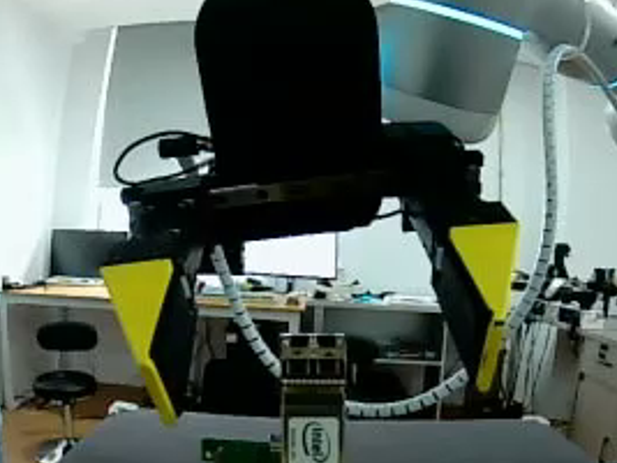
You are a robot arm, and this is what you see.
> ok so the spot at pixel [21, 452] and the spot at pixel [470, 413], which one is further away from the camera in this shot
The spot at pixel [470, 413].
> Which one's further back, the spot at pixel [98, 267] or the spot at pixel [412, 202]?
The spot at pixel [98, 267].
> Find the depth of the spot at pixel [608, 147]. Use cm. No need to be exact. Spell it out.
Two hundred ninety-eight centimetres.
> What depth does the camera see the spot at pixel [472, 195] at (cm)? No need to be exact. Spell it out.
Sixteen centimetres.
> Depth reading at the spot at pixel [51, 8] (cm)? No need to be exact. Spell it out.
Two hundred seventy-three centimetres.
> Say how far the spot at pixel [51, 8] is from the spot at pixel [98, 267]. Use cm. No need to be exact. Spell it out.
One hundred eighty-four centimetres.
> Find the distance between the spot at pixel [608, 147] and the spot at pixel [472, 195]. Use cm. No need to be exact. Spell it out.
Three hundred fifty-six centimetres.
